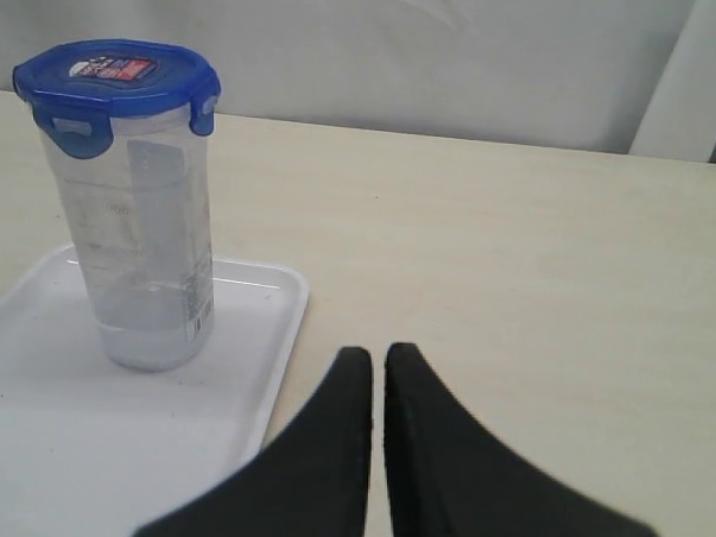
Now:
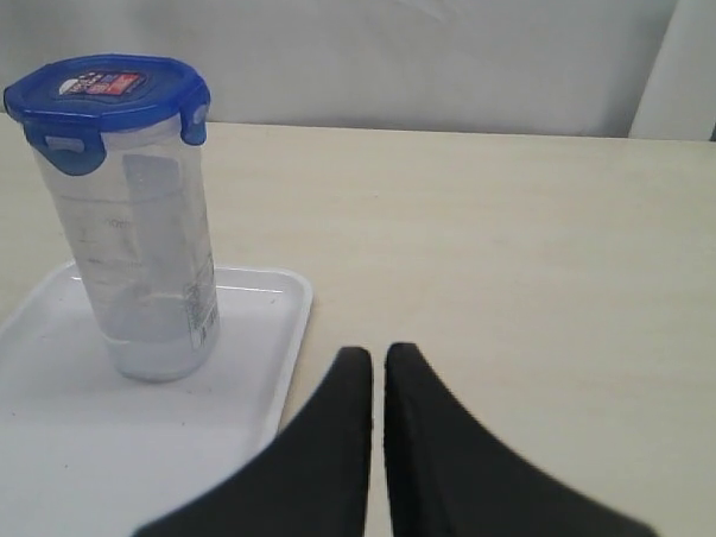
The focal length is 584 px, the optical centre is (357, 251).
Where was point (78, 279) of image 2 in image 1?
[75, 263]
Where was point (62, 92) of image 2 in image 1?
[72, 74]
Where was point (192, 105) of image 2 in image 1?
[203, 95]
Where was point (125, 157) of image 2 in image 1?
[130, 143]
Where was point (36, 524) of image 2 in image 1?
[19, 507]
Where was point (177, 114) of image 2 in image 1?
[187, 104]
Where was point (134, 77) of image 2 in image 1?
[145, 64]
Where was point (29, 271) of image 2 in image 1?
[25, 252]
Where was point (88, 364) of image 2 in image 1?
[80, 349]
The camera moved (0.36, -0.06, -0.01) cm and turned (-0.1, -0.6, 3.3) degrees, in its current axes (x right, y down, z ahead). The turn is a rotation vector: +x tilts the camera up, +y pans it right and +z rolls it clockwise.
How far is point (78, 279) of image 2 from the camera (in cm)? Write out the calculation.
Same point in image 1: (75, 263)
Lens distortion: small
Corrected for the turn = (75, 263) rotated by (0.1, 0.6, -3.3) degrees = (84, 278)
Shift in x = 84 - 78 = 6 px, too small to triangulate
Depth by eye: about 44.3 cm
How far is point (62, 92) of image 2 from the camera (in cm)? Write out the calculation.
Same point in image 1: (72, 74)
Lens distortion: small
Corrected for the turn = (72, 74) rotated by (0.1, 0.6, -3.3) degrees = (70, 90)
Shift in x = 70 - 62 = 8 px, too small to triangulate
Depth by eye: about 26.8 cm
